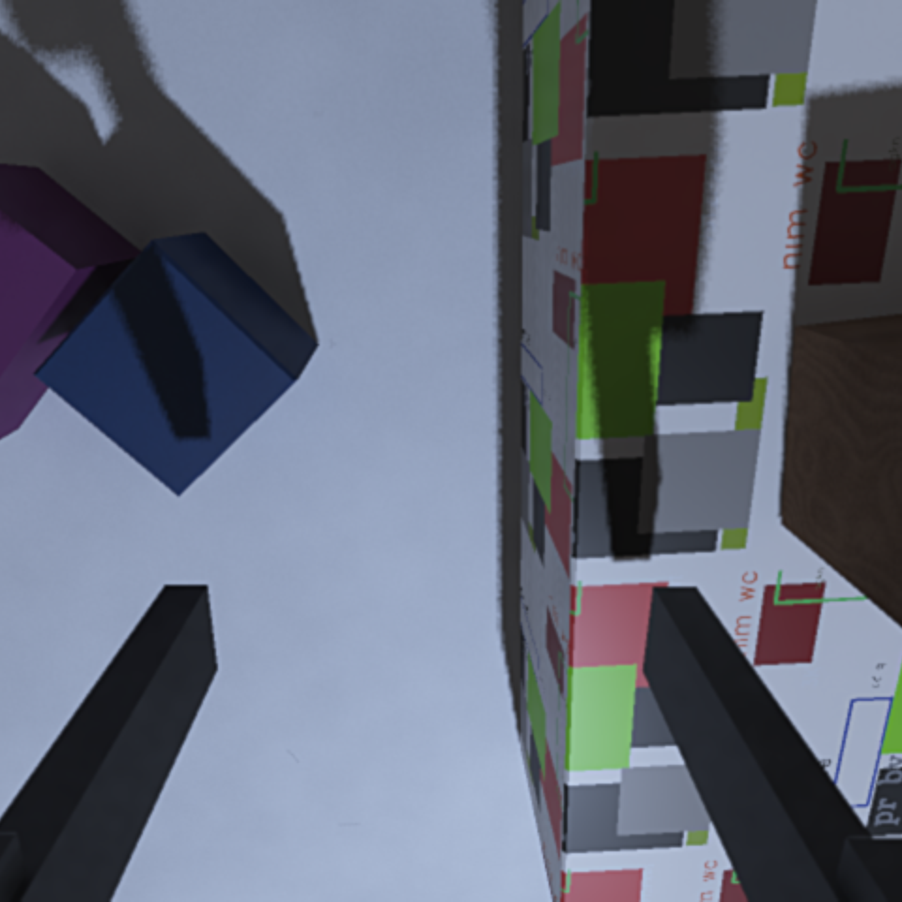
To line up with the box at pixel (681, 393), the gripper must shift right.
The gripper's remaining advance to be level with the cube at pixel (179, 357) is 3.5 centimetres.
I need to move sideways to line up with the cube at pixel (179, 357), and the move is 5.0 centimetres to the left.
